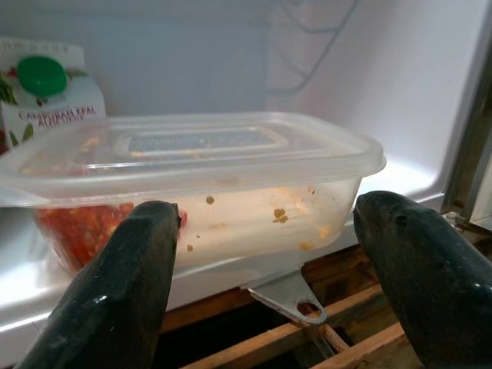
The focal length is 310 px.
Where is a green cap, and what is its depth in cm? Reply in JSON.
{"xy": [41, 74], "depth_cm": 22.0}
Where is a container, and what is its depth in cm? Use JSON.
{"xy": [258, 182], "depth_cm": 15.4}
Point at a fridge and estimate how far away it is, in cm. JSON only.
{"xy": [393, 72], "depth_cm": 29.6}
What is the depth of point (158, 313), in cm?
7.3
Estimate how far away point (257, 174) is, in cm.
15.3
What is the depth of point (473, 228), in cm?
26.1
